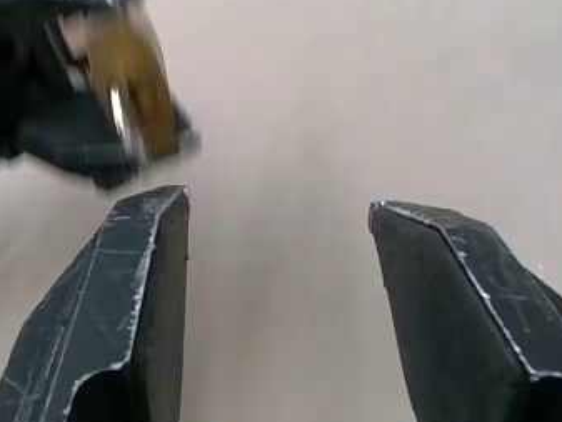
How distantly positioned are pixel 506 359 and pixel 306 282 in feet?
0.499

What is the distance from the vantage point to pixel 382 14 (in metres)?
0.292

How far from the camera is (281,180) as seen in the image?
0.837 ft

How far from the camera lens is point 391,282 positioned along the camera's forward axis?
0.332ft

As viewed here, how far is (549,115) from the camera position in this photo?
21.5 cm

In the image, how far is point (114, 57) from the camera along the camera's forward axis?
0.431ft

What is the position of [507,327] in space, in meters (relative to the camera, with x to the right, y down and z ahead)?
(0.023, 0.012, 0.068)

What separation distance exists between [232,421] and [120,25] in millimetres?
121

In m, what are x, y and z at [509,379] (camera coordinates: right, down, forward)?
(0.022, 0.016, 0.066)

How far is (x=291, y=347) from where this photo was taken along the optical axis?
0.204m

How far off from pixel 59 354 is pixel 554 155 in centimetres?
17.8

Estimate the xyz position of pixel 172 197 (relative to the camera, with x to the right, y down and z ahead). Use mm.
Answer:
(-17, -2, 102)

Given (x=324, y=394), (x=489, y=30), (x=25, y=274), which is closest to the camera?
(x=324, y=394)

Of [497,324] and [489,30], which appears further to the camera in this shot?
[489,30]

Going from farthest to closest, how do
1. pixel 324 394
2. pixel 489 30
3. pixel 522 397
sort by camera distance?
pixel 489 30
pixel 324 394
pixel 522 397

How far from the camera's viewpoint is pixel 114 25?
0.131 m

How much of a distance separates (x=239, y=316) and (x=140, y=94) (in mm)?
107

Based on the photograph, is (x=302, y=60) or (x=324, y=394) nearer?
(x=324, y=394)

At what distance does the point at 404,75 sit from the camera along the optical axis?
0.260m

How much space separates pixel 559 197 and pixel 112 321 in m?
0.163

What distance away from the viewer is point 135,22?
0.131 m

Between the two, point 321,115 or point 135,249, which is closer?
point 135,249

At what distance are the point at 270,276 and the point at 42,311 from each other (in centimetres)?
16.0
